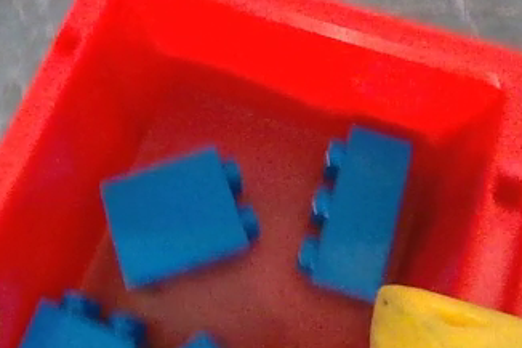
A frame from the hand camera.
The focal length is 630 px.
(1) The blue lego at (173,214) lands on which side, left or right, if the image is flipped top-to-bottom?
Solution: left
(2) If the photo were mistakenly rotated 180 degrees and then flipped top-to-bottom, which side of centre would the blue lego at (173,214) be on, left or right?
Solution: right
